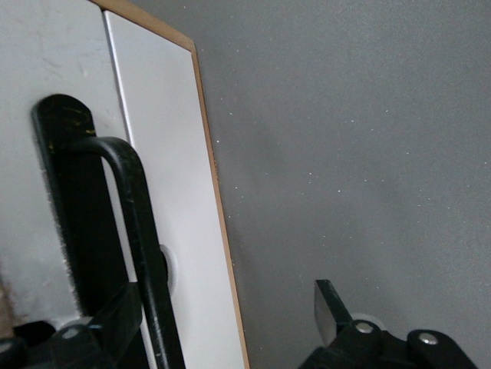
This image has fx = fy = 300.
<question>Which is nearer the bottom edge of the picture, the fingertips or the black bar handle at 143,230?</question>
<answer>the fingertips</answer>
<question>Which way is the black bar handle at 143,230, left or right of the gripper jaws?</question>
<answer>left</answer>
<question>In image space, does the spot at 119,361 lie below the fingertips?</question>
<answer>yes</answer>
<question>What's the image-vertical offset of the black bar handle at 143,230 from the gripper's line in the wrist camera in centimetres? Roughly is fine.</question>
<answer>up 5</answer>
